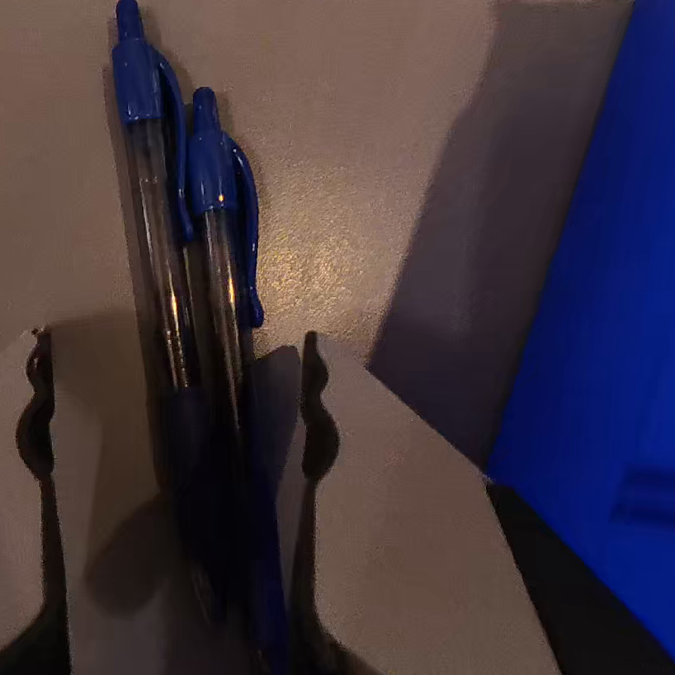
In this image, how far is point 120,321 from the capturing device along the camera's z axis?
5.88 inches

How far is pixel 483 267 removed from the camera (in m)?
0.184

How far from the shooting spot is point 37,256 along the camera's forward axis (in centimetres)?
14.4

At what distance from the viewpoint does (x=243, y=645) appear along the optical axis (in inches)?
5.96

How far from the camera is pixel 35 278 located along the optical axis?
0.470 feet

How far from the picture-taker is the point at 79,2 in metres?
0.154

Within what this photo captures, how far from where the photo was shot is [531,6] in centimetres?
19.6

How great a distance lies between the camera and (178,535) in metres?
0.148
